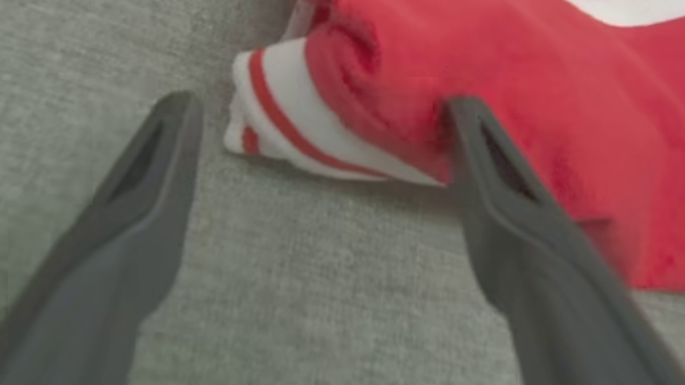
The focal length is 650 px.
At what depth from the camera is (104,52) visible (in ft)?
0.405

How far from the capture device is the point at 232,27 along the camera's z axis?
13.6 cm

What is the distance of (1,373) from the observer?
6.6 centimetres

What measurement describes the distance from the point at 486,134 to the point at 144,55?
2.77 inches

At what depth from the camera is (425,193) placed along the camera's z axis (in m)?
0.146

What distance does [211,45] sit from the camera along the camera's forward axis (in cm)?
13.3

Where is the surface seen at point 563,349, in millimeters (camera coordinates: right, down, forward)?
(23, 16, 71)

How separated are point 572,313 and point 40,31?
0.337 ft

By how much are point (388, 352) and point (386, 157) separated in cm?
3.8

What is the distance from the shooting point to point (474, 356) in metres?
0.142

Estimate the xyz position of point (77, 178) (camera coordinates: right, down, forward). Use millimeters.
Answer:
(-46, -3, 116)

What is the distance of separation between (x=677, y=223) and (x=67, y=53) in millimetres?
146

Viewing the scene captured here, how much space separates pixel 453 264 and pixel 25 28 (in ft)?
0.322

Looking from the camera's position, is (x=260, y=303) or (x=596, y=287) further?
(x=260, y=303)

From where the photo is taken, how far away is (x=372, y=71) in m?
0.113

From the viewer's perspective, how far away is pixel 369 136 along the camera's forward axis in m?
0.118

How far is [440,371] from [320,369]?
0.026m

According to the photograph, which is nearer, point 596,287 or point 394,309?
point 596,287

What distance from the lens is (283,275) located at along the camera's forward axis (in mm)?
128

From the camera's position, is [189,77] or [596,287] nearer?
[596,287]

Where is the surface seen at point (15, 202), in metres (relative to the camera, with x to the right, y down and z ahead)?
(-0.054, 0.001, 0.112)
